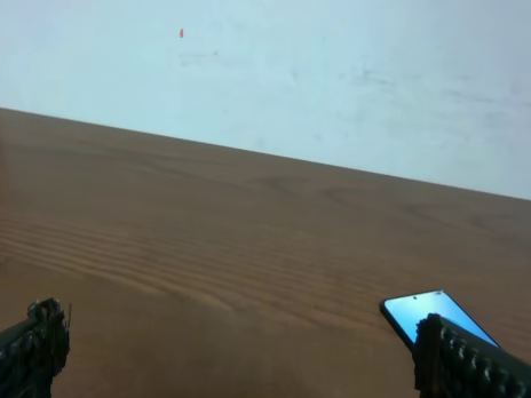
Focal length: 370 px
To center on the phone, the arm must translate right.
